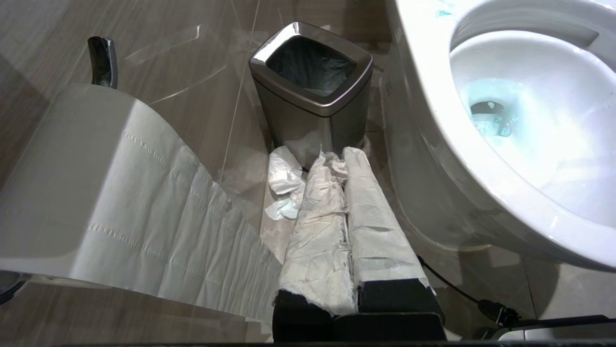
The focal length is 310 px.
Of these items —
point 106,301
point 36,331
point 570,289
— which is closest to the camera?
point 36,331

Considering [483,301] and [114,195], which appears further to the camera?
[483,301]

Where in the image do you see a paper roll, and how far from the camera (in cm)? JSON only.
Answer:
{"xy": [72, 183], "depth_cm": 15.5}

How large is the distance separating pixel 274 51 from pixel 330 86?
0.516 ft

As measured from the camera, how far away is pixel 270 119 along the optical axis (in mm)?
754

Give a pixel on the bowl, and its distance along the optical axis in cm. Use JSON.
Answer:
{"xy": [432, 144], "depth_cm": 42.6}

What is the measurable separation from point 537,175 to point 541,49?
226mm

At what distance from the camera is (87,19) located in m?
0.26

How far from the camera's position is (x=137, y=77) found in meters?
0.33

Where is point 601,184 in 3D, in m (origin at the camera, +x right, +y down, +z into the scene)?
(0.420, 0.012, 0.449)

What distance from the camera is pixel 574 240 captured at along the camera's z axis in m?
0.32

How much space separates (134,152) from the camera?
18.3 centimetres

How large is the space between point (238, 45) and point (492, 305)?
0.69 m

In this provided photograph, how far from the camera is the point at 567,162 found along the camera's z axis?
503mm

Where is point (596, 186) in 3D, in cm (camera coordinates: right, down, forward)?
(41.5, 1.5, 45.2)

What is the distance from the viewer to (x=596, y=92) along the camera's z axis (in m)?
0.51

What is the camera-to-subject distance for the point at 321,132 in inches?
25.70

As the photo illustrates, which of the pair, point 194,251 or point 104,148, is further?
point 194,251

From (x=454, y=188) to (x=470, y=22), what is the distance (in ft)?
0.94
